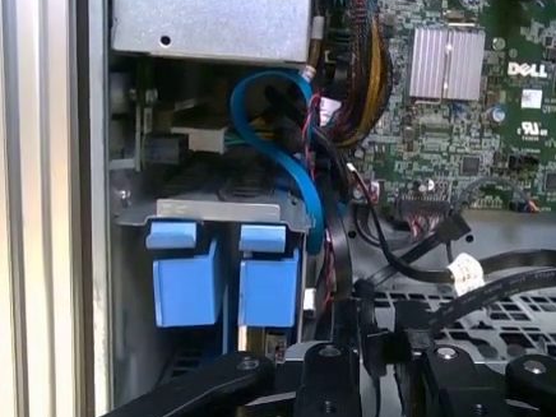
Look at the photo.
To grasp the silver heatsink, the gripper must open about 4.3 centimetres.
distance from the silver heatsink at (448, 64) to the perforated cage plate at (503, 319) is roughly 16.1 centimetres
